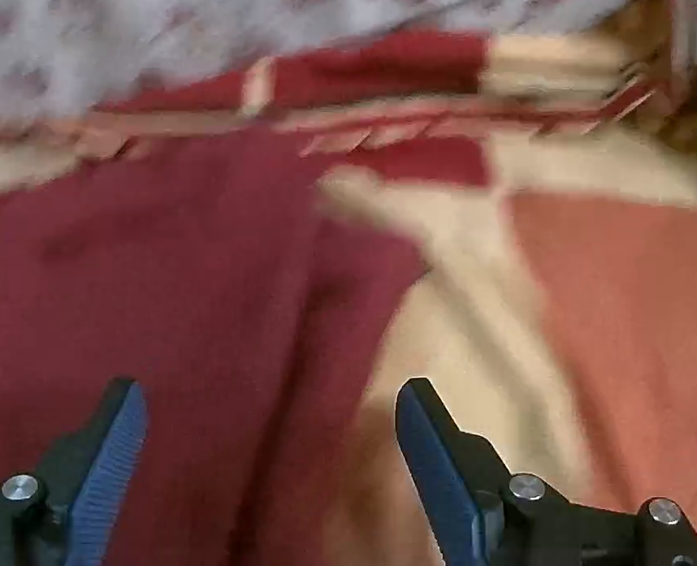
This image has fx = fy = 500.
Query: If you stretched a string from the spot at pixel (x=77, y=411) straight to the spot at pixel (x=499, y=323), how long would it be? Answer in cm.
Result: They're about 16.4 cm apart.
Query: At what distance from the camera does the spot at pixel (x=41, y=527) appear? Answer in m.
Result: 0.062 m from the camera.
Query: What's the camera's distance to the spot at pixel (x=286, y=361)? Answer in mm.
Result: Depth: 168 mm.
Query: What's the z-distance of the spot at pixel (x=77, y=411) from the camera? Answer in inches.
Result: 6.5 in.
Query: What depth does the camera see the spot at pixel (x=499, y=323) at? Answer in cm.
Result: The camera is 18.7 cm from the spot at pixel (x=499, y=323).
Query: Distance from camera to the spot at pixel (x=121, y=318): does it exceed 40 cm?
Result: No.
